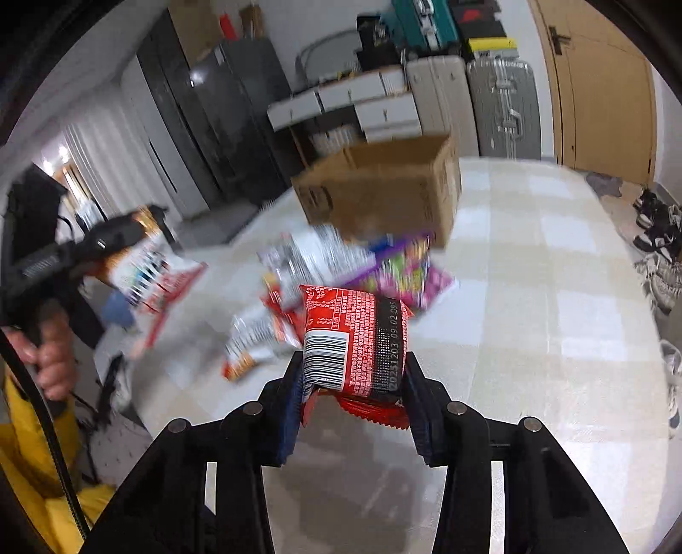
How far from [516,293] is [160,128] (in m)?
3.69

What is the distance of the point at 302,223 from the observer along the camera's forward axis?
0.52 metres

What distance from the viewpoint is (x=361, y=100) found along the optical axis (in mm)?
1459

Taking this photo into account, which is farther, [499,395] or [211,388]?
[211,388]

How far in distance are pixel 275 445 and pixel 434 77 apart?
181.5 cm

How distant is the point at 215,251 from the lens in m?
0.57

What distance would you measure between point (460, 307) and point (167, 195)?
159.09 inches

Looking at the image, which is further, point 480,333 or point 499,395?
point 480,333

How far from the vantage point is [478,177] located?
1.514 ft

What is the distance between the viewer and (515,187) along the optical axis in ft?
1.31

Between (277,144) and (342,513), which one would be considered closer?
(342,513)

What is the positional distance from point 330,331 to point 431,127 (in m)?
1.79

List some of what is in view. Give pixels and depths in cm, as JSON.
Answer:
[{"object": "red snack packet", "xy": [356, 337], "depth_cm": 11.1}, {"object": "checked table", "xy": [533, 298], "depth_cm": 23.0}]

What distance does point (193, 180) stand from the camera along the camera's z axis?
2626 millimetres

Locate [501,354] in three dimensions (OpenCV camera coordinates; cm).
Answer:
(13.3, 5.4, 20.2)

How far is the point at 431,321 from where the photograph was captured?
0.843 ft

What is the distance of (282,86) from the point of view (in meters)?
1.79

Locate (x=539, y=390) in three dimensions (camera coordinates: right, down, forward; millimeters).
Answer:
(154, 78, 164)
